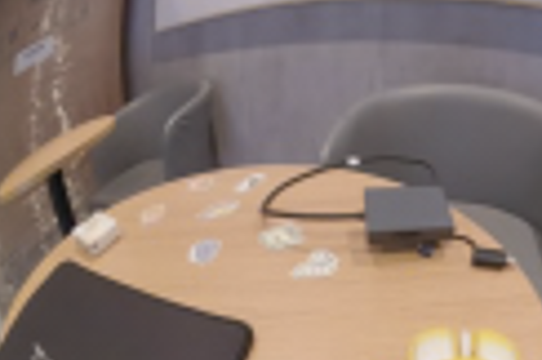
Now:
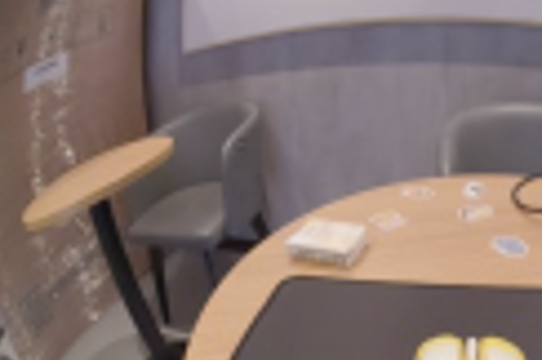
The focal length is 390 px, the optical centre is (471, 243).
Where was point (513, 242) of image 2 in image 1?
[213, 246]
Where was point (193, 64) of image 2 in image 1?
[163, 42]
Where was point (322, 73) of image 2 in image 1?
[268, 51]
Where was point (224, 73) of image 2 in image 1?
[187, 51]
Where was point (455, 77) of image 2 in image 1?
[392, 56]
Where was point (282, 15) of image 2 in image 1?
out of view
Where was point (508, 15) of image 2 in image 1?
out of view
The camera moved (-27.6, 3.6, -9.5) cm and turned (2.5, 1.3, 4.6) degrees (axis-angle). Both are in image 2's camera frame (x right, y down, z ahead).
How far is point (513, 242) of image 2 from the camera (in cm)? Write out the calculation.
Match in image 1: (213, 246)
Lens distortion: too large to triangulate
Estimated depth ≈ 38.2 cm
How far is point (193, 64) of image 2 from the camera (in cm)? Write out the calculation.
Match in image 1: (163, 42)
Lens distortion: too large to triangulate
Estimated depth ≈ 123.8 cm
